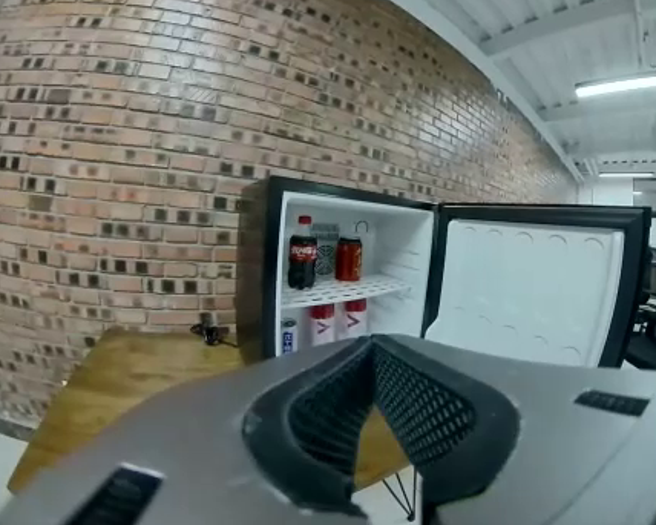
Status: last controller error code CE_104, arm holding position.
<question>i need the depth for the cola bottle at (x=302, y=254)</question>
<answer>about 50.9cm</answer>
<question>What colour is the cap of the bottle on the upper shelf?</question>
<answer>Red</answer>
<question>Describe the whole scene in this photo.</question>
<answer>A small dark fridge with a white interior stands with its door open on a wooden table, beside a brick wall. Inside are several drinks, including a dark bottle and a red can on the upper shelf and white containers below. A grey gripper with dark textured fingers fills the bottom of the view.</answer>
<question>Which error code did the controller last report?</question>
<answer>The controller last reported error code CE_104.</answer>
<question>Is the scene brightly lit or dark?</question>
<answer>Brightly lit</answer>
